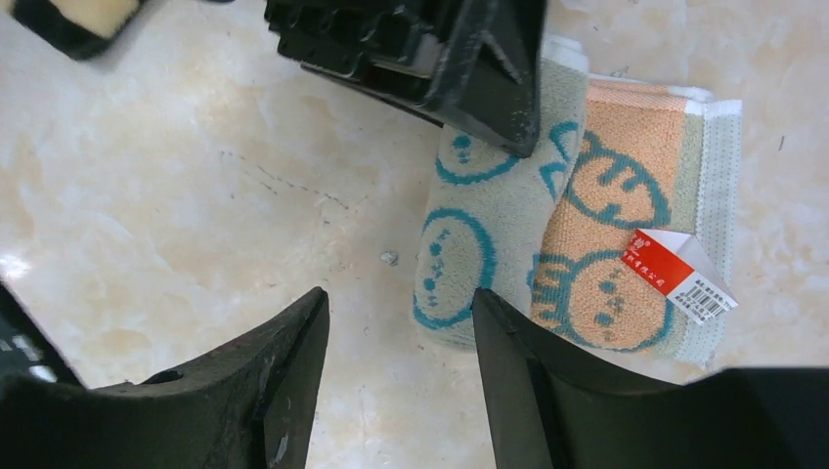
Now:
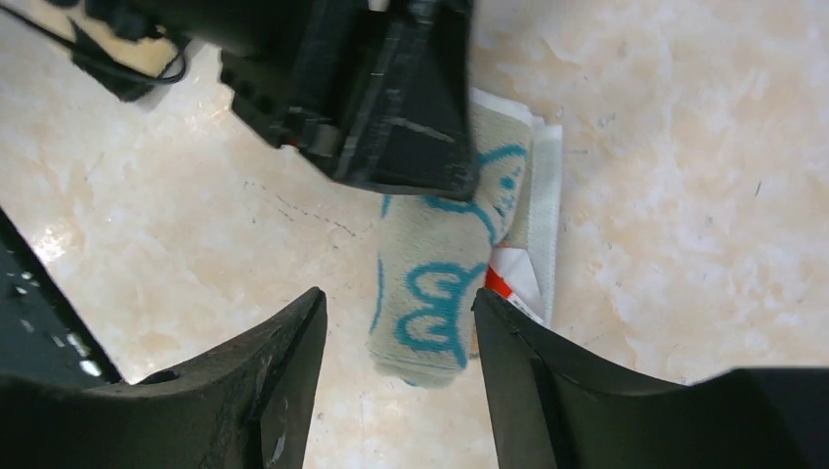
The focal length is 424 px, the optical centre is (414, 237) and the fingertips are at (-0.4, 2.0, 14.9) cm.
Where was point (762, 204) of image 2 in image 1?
[787, 160]
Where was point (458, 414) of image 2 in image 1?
[470, 405]
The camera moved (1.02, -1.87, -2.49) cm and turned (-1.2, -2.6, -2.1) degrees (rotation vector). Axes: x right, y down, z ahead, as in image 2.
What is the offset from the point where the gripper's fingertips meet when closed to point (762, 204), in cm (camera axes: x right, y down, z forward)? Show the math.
In image 1: (787, 160)
Lens distortion: small
Without the rotation = (787, 160) rotated by (1.2, 2.6, 2.1) degrees = (827, 162)
Parallax in x = 827 - 762 = 65 px
Pixels from centre = 827 - 414 = 413 px
Depth = (focal length · move right - pixels from centre · move ahead) / parallax = (424 · 1.02 - 413 · (-2.49)) / 65 = (432.48 - (-1028.37)) / 65 = 1460.85 / 65 = 22.5 cm
Right of the camera ≈ 18.7 cm
Down from the camera ≈ -1.8 cm
From the fingertips = (right, down, depth) - fingertips = (18.7, -1.8, 22.5) - (-0.4, 2.0, 14.9) = (19.1, -3.8, 7.6) cm
Would closing now pinch that exact spot? no
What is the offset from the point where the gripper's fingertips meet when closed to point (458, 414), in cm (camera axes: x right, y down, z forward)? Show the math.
In image 1: (470, 405)
Lens distortion: small
Without the rotation = (470, 405) rotated by (1.2, 2.6, 2.1) degrees = (483, 398)
Parallax in x = 483 - 458 = 25 px
Pixels from centre = 483 - 414 = 69 px
Depth = (focal length · move right - pixels from centre · move ahead) / parallax = (424 · 1.02 - 69 · (-2.49)) / 25 = (432.48 - (-171.81)) / 25 = 604.29 / 25 = 24.2 cm
Right of the camera = (x - centre x) · depth / focal length = (458 - 414) · 24.2 / 424 = 2.5 cm
Down from the camera = (y - centre y) · depth / focal length = (414 - 237) · 24.2 / 424 = 10.1 cm
From the fingertips = (right, down, depth) - fingertips = (2.5, 10.1, 24.2) - (-0.4, 2.0, 14.9) = (2.9, 8.1, 9.3) cm
Would closing now pinch that exact spot? no
